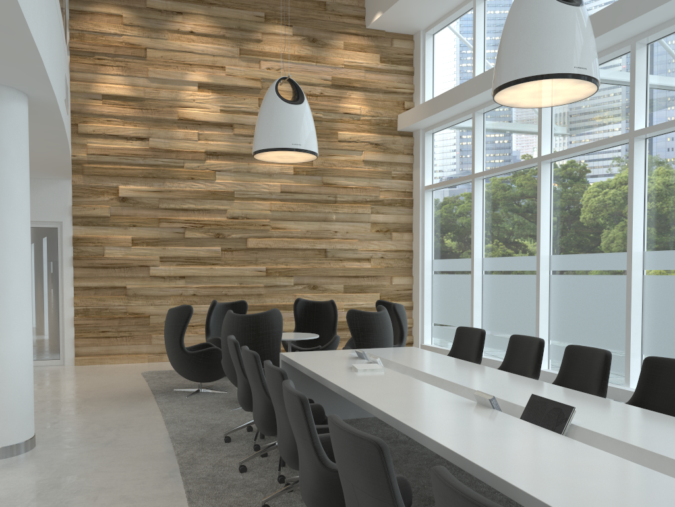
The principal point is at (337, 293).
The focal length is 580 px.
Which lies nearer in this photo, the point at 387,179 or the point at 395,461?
the point at 395,461

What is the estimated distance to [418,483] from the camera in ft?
14.0

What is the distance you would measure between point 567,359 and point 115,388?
582cm

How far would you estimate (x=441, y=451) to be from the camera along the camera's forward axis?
277 centimetres

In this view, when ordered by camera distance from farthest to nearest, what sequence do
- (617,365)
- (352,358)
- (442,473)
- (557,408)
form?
(617,365) → (352,358) → (557,408) → (442,473)

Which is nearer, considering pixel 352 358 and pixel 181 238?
pixel 352 358

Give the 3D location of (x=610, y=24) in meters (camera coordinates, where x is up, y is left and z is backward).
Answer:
(3.06, -3.10, -6.63)

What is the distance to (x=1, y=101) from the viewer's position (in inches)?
190

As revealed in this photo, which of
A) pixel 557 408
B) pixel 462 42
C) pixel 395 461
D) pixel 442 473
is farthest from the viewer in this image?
pixel 462 42

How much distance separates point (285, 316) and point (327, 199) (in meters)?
2.33

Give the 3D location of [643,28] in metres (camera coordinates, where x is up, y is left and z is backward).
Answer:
(2.98, -3.44, -6.58)

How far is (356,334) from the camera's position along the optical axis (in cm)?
668

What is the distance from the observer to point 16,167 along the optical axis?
16.2 feet

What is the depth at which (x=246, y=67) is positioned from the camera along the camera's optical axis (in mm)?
10448

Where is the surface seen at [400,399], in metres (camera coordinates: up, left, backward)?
(-0.68, -0.41, -3.76)

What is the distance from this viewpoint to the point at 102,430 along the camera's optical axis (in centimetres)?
576

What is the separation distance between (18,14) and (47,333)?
731 cm

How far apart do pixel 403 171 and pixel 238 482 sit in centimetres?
827

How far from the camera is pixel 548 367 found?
27.7 ft

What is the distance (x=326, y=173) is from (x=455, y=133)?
2435mm

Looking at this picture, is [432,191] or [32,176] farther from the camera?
[432,191]

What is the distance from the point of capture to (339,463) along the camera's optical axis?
232cm

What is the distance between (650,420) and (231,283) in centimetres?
818
